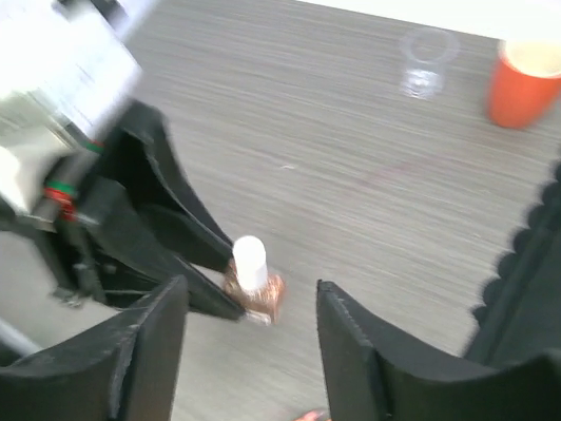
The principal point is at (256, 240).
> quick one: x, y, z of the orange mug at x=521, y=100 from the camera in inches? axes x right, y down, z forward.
[12.5, -6.6, 19.3]
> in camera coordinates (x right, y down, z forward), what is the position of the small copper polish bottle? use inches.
[0.0, 1.0, 8.9]
